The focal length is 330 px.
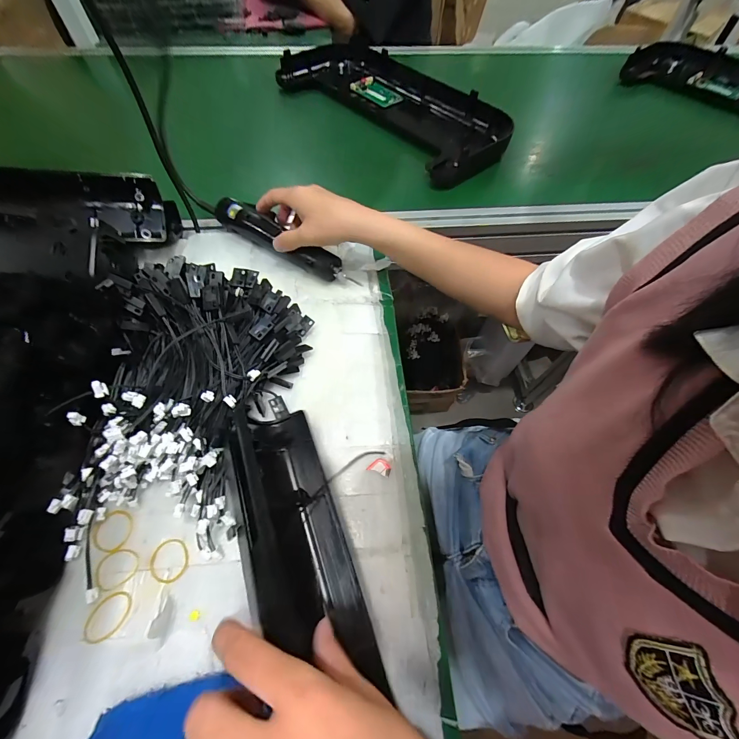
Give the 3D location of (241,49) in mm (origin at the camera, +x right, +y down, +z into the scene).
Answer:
(-299, -746, 769)

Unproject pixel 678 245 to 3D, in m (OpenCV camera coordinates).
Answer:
(0.190, -0.076, 0.203)

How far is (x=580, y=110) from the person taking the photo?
3.050 ft

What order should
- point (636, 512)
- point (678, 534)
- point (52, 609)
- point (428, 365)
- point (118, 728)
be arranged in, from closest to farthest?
point (678, 534) < point (636, 512) < point (118, 728) < point (52, 609) < point (428, 365)

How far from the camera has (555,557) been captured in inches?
10.24

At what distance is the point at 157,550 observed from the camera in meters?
0.268

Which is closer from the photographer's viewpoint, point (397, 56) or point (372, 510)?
point (372, 510)

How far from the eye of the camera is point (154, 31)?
0.868 m

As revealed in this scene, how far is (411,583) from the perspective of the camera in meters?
0.268

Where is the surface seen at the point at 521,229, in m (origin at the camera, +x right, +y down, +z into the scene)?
(0.234, -0.214, 0.506)

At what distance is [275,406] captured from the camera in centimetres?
32.4

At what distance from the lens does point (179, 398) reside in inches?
11.33

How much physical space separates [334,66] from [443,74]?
306 mm

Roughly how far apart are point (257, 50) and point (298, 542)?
1029mm

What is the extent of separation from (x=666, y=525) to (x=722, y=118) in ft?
3.339

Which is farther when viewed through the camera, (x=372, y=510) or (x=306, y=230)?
(x=306, y=230)

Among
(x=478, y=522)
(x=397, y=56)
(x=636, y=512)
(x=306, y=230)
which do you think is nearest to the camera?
(x=636, y=512)

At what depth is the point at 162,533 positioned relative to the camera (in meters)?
0.277

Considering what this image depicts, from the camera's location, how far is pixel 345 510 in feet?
0.943

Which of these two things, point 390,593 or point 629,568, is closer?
point 629,568

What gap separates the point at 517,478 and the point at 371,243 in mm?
289

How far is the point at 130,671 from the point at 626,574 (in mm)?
334

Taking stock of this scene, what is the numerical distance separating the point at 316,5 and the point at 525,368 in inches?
46.77
